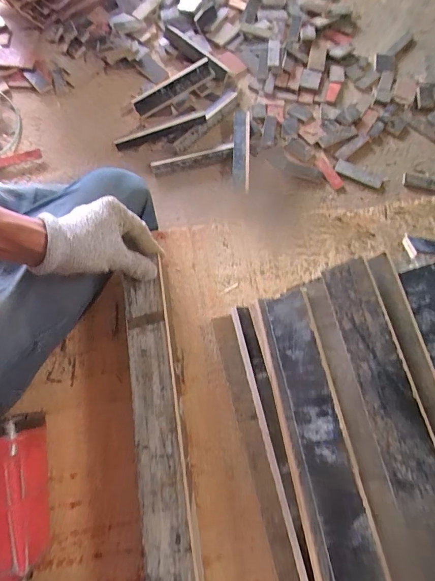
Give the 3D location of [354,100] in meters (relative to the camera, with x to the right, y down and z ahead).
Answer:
(0.574, -0.790, 1.376)

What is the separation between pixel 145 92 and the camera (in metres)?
1.477

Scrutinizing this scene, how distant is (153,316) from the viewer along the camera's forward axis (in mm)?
401

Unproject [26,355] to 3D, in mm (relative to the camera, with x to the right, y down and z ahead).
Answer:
(-222, 76, 382)

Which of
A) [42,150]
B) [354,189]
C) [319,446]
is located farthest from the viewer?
[42,150]

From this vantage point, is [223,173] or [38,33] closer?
[223,173]

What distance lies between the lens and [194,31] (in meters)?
1.549

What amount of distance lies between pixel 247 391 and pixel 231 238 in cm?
22.6

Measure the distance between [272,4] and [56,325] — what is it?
1.905 m

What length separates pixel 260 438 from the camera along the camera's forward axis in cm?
38.3

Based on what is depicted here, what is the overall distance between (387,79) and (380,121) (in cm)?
22.3

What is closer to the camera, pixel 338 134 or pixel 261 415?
pixel 261 415

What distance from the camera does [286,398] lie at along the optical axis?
360mm

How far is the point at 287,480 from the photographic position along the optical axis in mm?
357

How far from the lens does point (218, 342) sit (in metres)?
0.441

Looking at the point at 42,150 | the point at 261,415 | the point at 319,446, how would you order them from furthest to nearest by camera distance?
the point at 42,150
the point at 261,415
the point at 319,446

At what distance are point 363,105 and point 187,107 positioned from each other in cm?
74.3

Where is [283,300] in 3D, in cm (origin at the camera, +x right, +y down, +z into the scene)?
(7.6, 1.1, 38.2)

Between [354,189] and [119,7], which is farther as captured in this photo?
[119,7]

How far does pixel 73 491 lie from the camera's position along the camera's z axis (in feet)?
1.288

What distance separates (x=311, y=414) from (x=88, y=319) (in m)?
0.322

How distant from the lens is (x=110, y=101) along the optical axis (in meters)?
1.529

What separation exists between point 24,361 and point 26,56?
2.029 m
